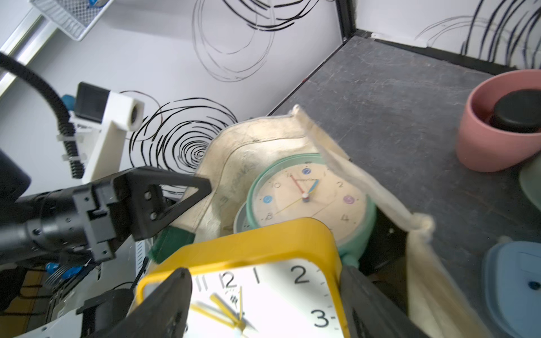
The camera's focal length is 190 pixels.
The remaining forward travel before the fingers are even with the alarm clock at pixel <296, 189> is 0.10 metres.
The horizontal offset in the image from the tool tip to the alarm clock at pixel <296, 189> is 0.03 metres to the right.
